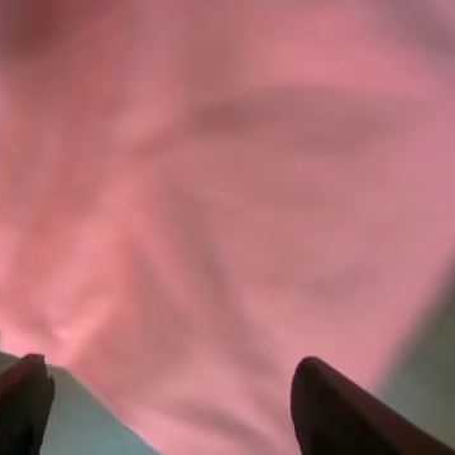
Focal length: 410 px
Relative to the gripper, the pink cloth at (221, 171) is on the right.
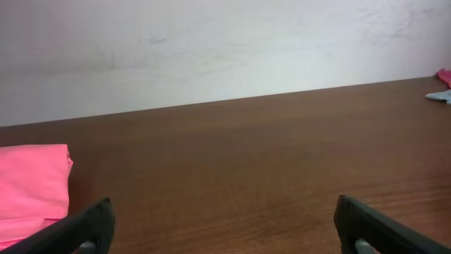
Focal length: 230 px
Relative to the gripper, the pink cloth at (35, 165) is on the left.
